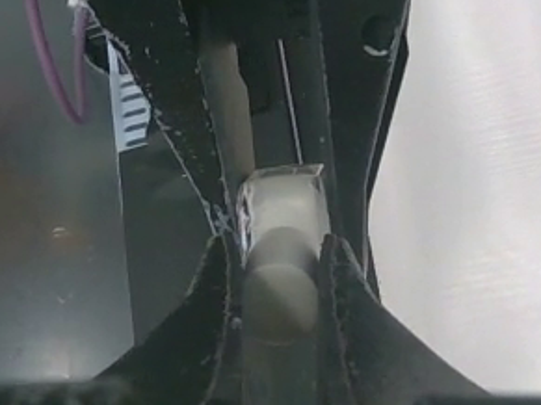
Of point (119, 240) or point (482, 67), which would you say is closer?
point (482, 67)

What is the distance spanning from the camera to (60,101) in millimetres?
536

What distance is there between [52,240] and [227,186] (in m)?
0.38

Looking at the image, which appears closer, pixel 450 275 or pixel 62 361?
pixel 450 275

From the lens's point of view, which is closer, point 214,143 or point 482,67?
point 214,143

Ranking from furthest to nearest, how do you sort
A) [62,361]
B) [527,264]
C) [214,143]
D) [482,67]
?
[62,361], [482,67], [527,264], [214,143]

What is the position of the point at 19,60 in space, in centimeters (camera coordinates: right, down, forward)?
(-19.4, -11.0, 56.1)

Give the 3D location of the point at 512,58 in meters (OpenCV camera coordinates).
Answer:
(0.153, -0.091, 0.449)

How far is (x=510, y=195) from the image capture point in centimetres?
43.5

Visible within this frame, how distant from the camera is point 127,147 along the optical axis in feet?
1.70

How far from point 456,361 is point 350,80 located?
31.2 cm

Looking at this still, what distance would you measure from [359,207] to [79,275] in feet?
1.22

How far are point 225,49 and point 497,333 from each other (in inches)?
12.11

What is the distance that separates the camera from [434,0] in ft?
1.55

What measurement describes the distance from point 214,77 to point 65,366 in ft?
1.25

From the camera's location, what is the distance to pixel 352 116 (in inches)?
6.33

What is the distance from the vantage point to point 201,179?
0.17 m

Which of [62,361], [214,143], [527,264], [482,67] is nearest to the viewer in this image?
[214,143]

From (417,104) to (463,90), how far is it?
0.100ft

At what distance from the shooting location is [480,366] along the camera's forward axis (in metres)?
0.42

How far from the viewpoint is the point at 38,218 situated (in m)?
0.53

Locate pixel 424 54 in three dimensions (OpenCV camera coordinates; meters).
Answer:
(0.101, -0.097, 0.467)

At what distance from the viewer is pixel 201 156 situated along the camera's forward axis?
0.17m
